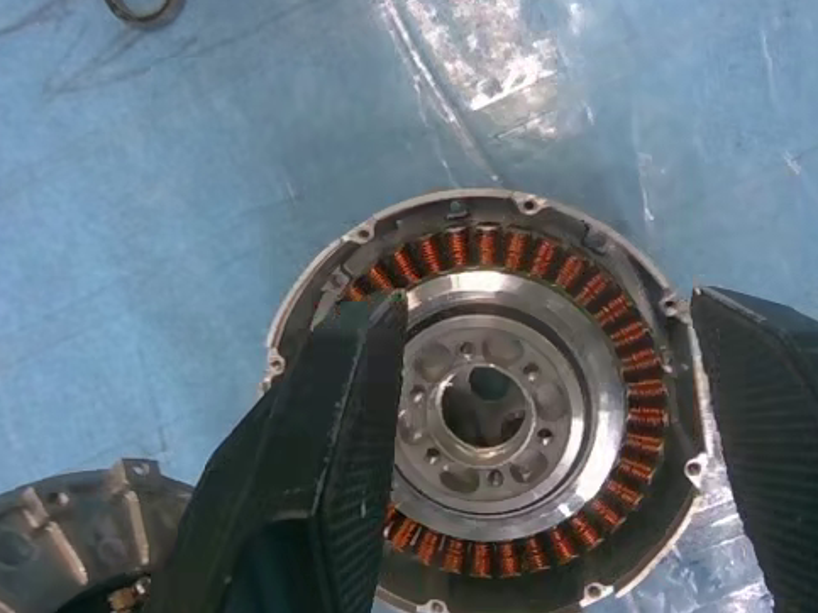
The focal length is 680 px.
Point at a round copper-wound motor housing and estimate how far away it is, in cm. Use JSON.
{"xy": [549, 459], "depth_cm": 14.0}
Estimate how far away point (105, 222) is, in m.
0.178
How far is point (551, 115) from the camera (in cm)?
16.2
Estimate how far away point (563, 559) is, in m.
0.138
